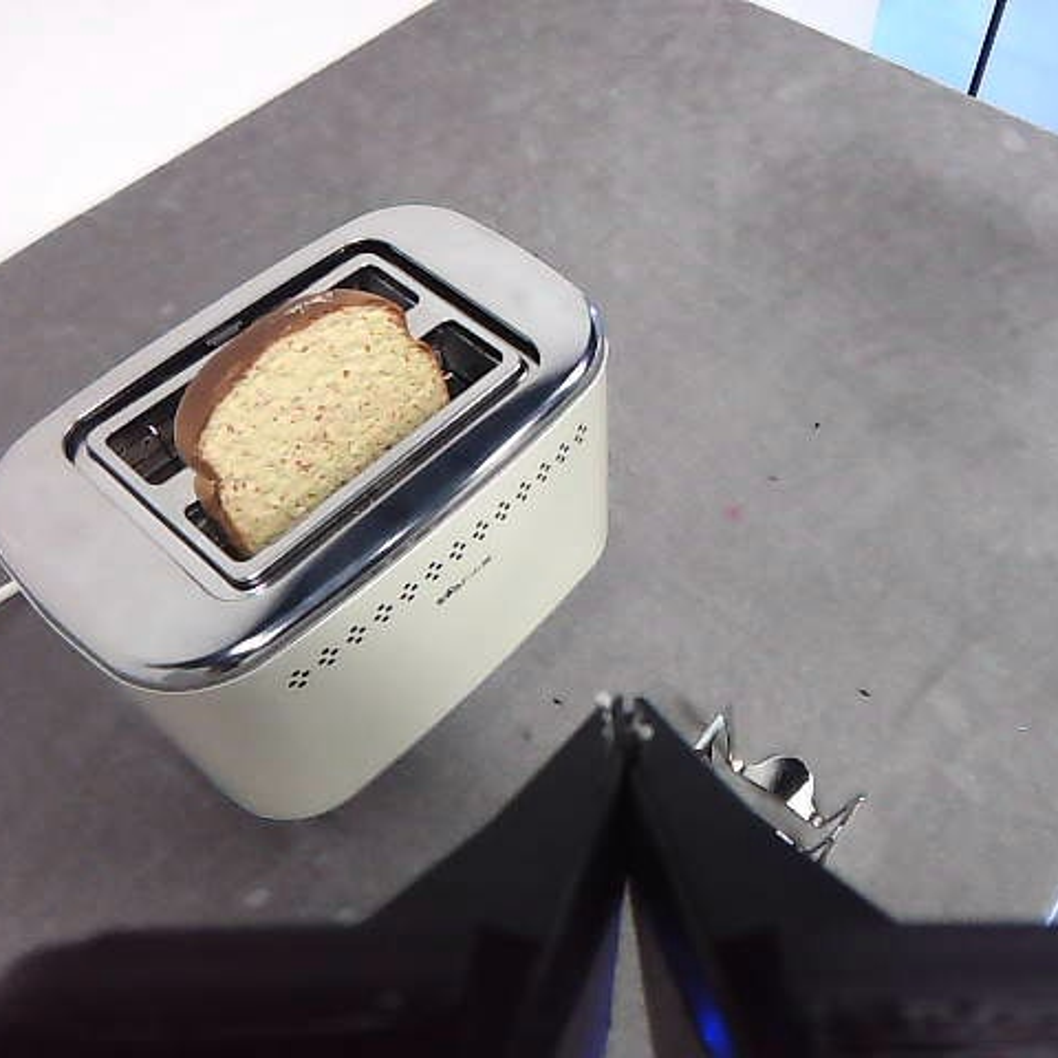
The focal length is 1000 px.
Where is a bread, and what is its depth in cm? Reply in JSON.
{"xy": [327, 380], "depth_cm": 38.3}
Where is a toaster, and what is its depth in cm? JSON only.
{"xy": [296, 662], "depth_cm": 37.6}
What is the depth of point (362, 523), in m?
0.381
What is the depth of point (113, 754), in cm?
52.3
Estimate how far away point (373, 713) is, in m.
0.445
